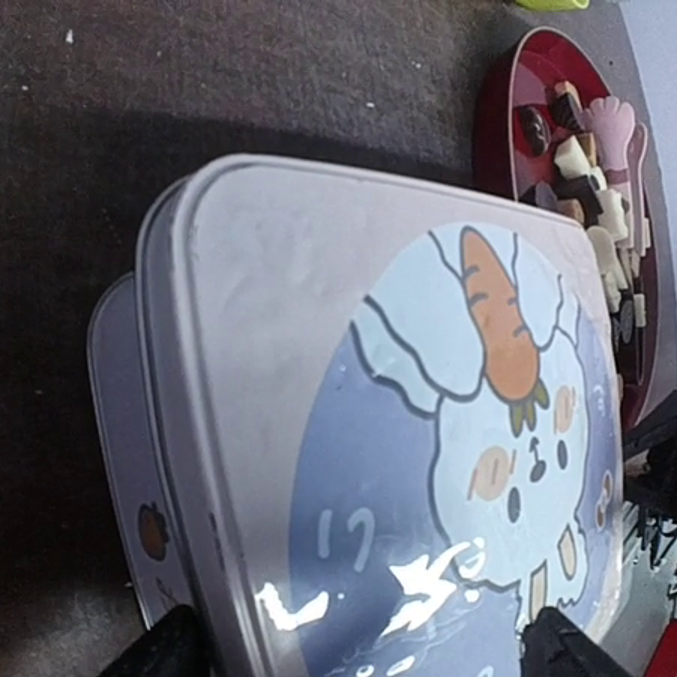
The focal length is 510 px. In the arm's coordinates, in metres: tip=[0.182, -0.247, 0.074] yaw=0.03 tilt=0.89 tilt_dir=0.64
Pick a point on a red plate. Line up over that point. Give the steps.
Red plate: pixel (547, 59)
Spot straight below the gripper: (366, 637)
Error right in the picture ≈ 0.242 m
Error up in the picture ≈ 0.299 m
Picture right, in the arm's axes = (cos(yaw), sin(yaw)) = (cos(0.03), sin(0.03)) = (1.000, 0.030)
Picture up, in the arm's axes = (-sin(yaw), cos(yaw)) = (-0.030, 1.000)
Move = error right × picture right + error up × picture up = 0.242 × (1.000, 0.030) + 0.299 × (-0.030, 1.000) = (0.233, 0.306) m
New position = tip + move = (0.182, -0.247) + (0.233, 0.306) = (0.415, 0.059) m
Length of the move = √(0.233² + 0.306²) = 0.385 m
Lined up before the move (within 0.02 m)? 0.385 ≥ 0.02, so no
